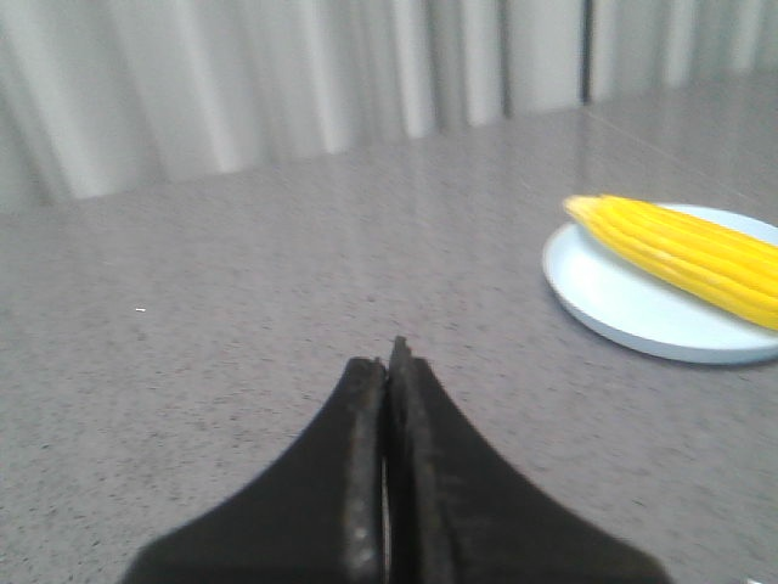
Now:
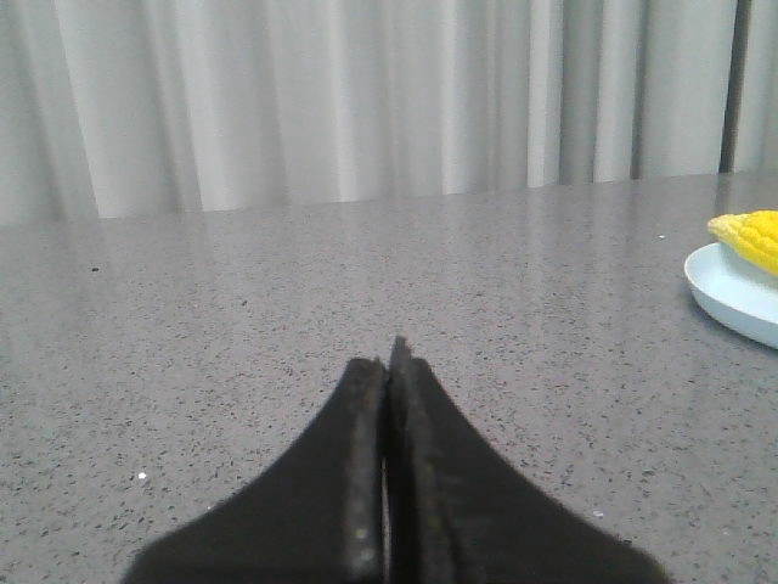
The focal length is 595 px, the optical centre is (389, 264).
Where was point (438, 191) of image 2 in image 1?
[321, 153]
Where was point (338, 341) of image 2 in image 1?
[242, 382]
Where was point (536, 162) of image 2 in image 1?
[414, 113]
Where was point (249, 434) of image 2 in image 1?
[171, 516]
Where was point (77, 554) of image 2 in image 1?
out of view
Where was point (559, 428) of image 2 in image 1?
hidden
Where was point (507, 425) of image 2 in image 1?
hidden
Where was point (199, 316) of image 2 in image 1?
[97, 365]
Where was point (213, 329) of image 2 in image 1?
[114, 381]
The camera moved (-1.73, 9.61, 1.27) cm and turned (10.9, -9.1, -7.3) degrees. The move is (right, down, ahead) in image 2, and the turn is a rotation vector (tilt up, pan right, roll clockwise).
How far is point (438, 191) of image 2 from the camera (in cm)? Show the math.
Match in image 1: (321, 153)
Lens distortion: small
Corrected for the turn = (321, 153) rotated by (-10.9, 9.1, 7.3) degrees = (423, 266)
Shift in y = 266 − 191 = 75 px
Pixels from centre = 266 − 264 = 2 px
Depth = (focal length × move down − pixels from centre × move ahead) ÷ shift = (595 × 9.61 − 2 × 1.27) ÷ 75 = (5717.95 − 2.54) ÷ 75 = 5715.41 ÷ 75 = 76.2 cm
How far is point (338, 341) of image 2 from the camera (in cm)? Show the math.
Match in image 1: (242, 382)
Lens distortion: small
Corrected for the turn = (242, 382) rotated by (-10.9, 9.1, 7.3) degrees = (313, 486)
Shift in y = 486 − 341 = 145 px
Pixels from centre = 486 − 264 = 222 px
Depth = (focal length × move down − pixels from centre × move ahead) ÷ shift = (595 × 9.61 − 222 × 1.27) ÷ 145 = (5717.95 − 281.94) ÷ 145 = 5436.01 ÷ 145 = 37.5 cm
